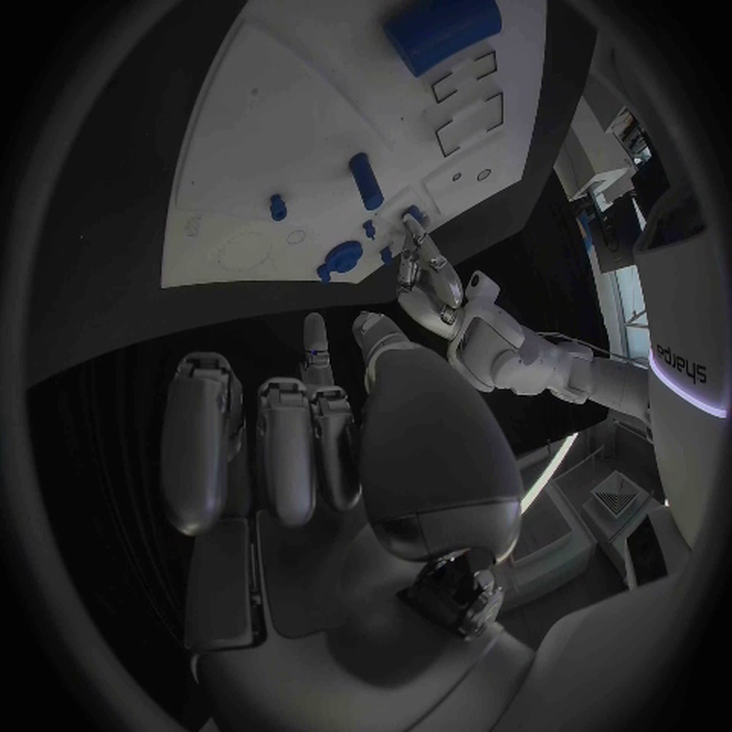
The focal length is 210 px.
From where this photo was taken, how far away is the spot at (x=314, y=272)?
It's roughly 0.325 m from the lens.
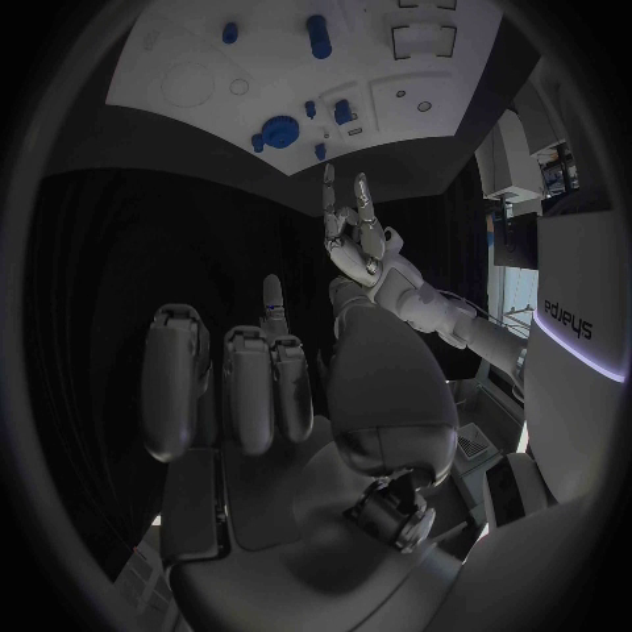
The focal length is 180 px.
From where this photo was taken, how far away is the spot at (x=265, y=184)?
It's roughly 0.413 m from the lens.
